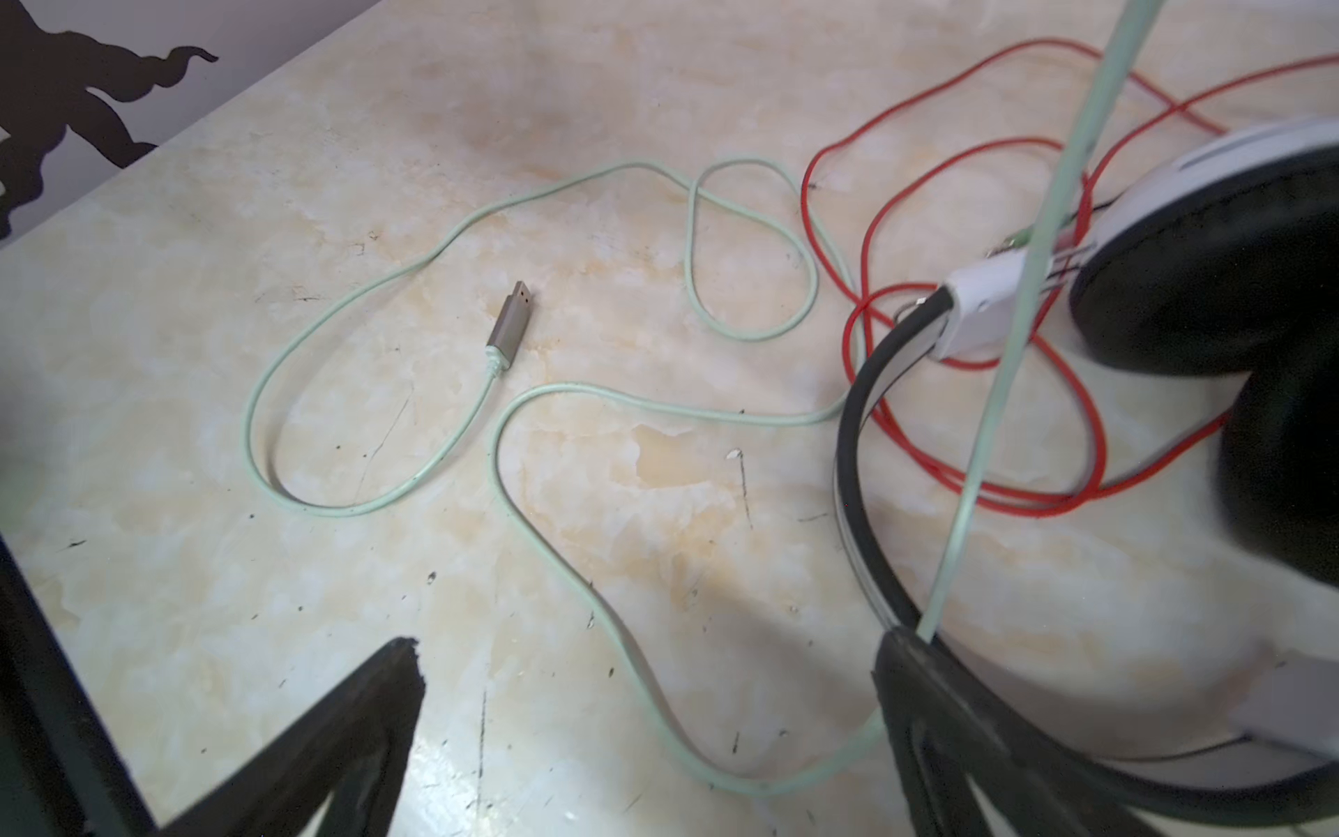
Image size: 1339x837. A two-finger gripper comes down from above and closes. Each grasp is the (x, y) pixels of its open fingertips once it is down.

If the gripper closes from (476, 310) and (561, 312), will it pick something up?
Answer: Yes

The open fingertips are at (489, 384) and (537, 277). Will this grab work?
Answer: Yes

